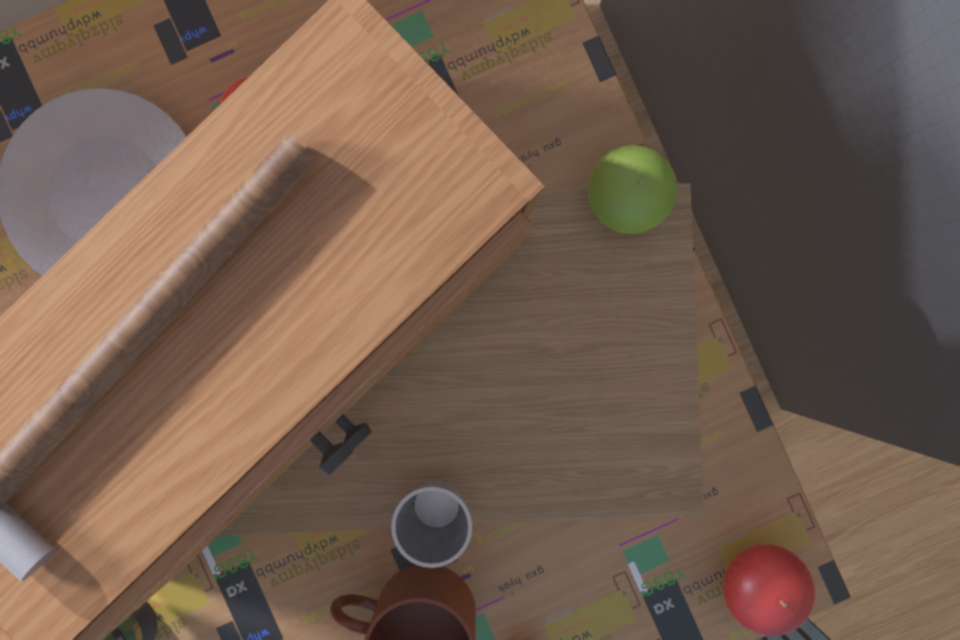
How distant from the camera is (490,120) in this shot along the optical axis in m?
0.878

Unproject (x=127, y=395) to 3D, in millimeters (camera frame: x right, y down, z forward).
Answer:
(-229, 49, 626)

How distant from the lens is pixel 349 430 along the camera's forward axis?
807 millimetres

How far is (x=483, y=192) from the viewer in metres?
0.625

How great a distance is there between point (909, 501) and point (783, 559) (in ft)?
3.580

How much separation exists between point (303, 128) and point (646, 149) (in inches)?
12.82

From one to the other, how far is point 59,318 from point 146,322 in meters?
0.069

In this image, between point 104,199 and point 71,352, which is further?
point 104,199

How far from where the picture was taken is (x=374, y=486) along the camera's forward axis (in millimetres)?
879

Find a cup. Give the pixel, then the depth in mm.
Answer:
(432, 524), 875 mm

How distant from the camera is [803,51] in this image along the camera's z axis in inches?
40.56

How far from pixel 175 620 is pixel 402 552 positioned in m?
0.251

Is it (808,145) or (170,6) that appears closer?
(170,6)

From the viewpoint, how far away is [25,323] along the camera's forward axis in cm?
62.6

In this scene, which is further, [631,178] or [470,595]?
[470,595]

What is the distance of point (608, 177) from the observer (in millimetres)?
814

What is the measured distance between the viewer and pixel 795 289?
1.394m

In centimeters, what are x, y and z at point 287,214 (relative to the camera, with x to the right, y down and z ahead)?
(-12.5, -6.8, 62.5)
